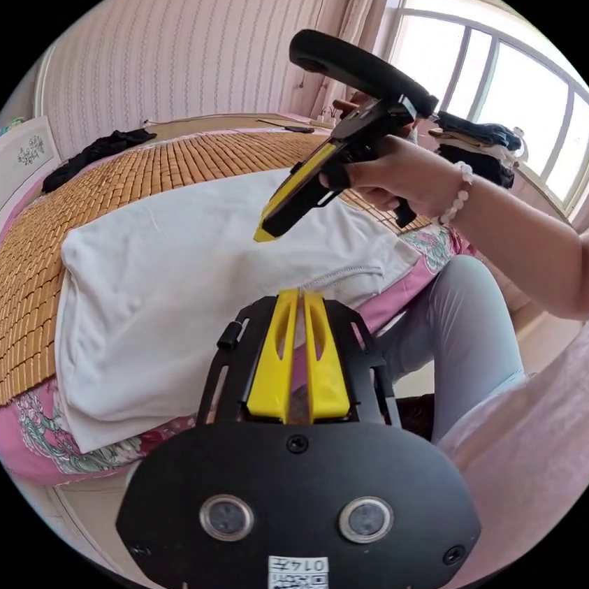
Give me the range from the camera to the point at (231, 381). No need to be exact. About 7cm
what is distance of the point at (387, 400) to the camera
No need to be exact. About 6cm
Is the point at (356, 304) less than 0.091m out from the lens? No
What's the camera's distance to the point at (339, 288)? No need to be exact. About 22cm
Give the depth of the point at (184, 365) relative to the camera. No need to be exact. About 15cm
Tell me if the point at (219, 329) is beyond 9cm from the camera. Yes
